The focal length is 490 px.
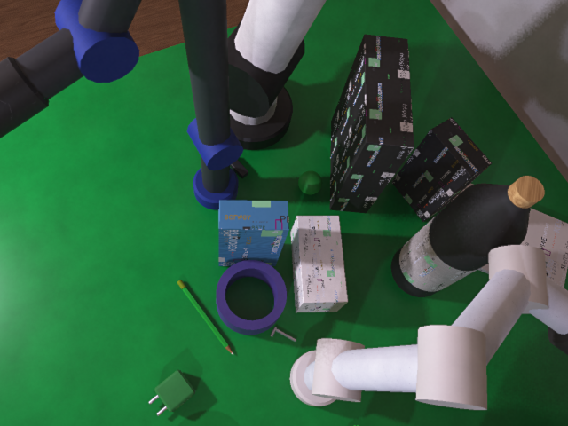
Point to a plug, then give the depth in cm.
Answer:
(173, 391), 66.4 cm

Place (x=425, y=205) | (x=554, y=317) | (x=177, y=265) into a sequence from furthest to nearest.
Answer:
1. (x=425, y=205)
2. (x=177, y=265)
3. (x=554, y=317)

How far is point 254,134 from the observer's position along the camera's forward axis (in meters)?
0.820

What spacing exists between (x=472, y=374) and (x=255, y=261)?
37.7 centimetres

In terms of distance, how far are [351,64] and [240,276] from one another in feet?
1.543

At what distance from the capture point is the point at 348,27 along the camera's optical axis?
0.978m

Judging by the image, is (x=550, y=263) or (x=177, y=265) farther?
(x=550, y=263)

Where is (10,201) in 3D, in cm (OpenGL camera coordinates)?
(-43.4, 1.8, -76.0)

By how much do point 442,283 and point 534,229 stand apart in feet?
0.835

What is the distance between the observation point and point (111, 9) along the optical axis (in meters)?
0.389

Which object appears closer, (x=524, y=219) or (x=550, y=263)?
(x=524, y=219)

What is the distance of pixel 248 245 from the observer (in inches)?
26.47

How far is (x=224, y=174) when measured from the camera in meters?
0.721

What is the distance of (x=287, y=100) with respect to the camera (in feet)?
2.799

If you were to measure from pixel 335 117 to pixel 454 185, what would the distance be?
0.238 m

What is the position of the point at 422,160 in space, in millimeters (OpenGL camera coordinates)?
(209, 80, -750)

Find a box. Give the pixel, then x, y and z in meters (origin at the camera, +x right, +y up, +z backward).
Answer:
(371, 124), at (0.111, 0.113, -0.630)

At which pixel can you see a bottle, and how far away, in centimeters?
(465,235), 57.3 centimeters

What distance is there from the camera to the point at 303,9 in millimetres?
568

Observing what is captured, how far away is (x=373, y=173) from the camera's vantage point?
69.5 cm
